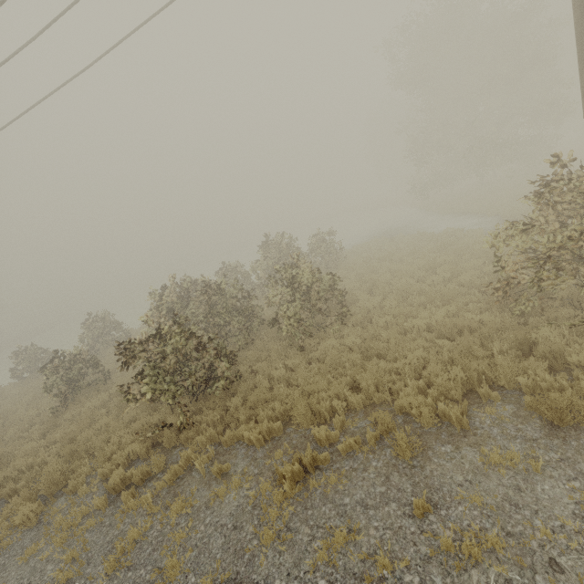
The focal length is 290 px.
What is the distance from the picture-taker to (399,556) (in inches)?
149

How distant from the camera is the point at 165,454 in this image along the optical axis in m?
7.48

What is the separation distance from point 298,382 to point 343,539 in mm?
4175

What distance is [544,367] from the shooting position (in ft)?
18.3

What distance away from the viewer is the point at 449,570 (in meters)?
3.48

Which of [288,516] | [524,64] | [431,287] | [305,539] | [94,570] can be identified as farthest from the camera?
[524,64]

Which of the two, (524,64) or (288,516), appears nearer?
(288,516)

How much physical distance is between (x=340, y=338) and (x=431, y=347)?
3.12m

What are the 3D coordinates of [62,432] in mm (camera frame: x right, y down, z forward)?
(-8123, 4990, 10336)

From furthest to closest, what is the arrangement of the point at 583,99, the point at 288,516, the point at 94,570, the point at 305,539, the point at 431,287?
the point at 431,287 > the point at 583,99 > the point at 94,570 > the point at 288,516 > the point at 305,539

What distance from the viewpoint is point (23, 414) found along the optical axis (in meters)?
12.7

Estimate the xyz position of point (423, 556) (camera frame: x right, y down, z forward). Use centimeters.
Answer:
(167, 334, 370)

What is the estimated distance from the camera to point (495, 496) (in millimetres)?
4012

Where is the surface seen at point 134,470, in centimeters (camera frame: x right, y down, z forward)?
(-378, 428, 700)

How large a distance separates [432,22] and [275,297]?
1105 inches

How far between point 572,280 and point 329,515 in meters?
6.36

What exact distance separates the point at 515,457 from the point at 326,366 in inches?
182

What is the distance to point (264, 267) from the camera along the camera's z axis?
1778 centimetres

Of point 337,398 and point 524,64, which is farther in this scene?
point 524,64

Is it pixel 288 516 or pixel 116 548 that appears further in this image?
pixel 116 548
